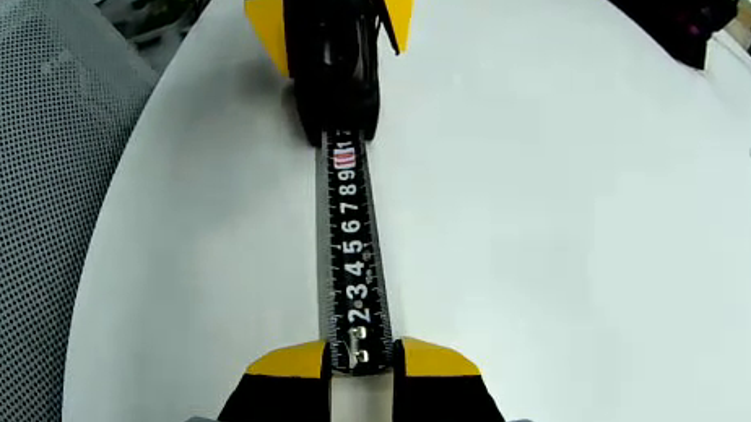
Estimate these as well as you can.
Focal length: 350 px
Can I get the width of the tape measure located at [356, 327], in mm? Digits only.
26

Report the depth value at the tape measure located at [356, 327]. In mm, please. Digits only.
119

